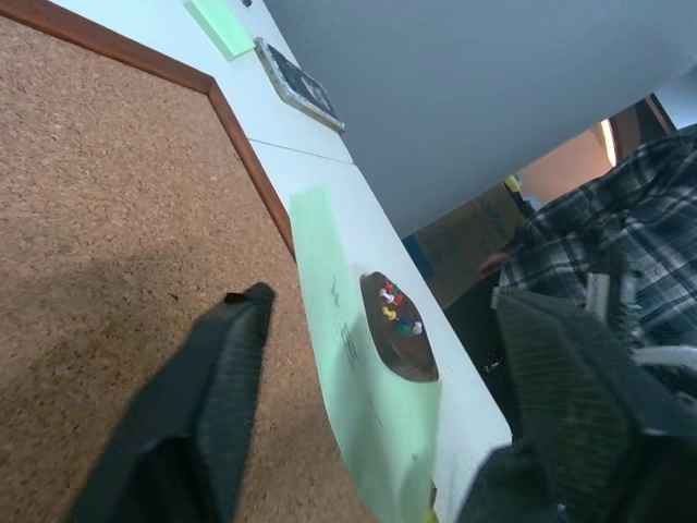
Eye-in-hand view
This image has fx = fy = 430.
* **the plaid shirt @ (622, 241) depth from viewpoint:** 672 millimetres
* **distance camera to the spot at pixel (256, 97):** 383 millimetres
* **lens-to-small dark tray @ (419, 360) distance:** 358 millimetres
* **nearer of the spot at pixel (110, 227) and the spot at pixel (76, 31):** the spot at pixel (110, 227)
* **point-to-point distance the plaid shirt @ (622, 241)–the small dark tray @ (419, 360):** 501 millimetres
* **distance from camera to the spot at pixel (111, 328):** 132 millimetres
